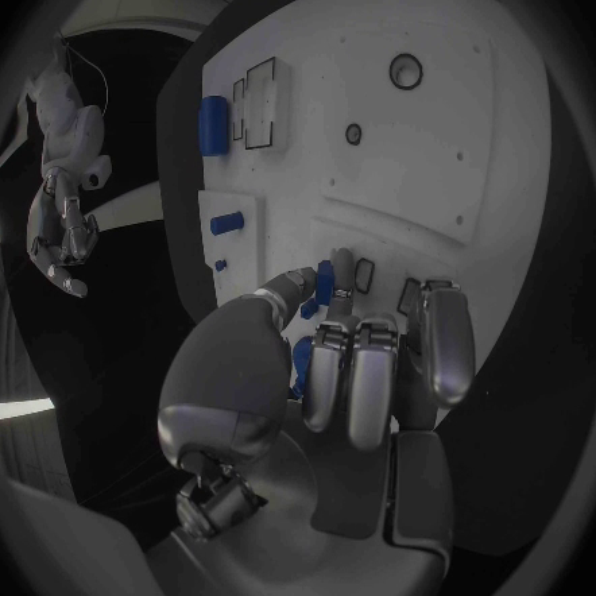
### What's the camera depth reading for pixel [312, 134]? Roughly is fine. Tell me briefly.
About 0.13 metres.

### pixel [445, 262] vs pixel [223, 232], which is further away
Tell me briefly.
Pixel [223, 232] is the farther one.

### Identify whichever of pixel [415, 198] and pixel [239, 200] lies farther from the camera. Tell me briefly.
Pixel [239, 200], by depth.

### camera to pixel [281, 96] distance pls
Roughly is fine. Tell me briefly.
About 0.12 metres from the camera.

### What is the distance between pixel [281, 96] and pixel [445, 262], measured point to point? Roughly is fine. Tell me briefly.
Roughly 0.17 metres in a straight line.

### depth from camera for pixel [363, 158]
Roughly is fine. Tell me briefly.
About 0.11 metres from the camera.

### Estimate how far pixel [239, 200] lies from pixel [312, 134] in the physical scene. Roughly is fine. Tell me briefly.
Roughly 0.10 metres.

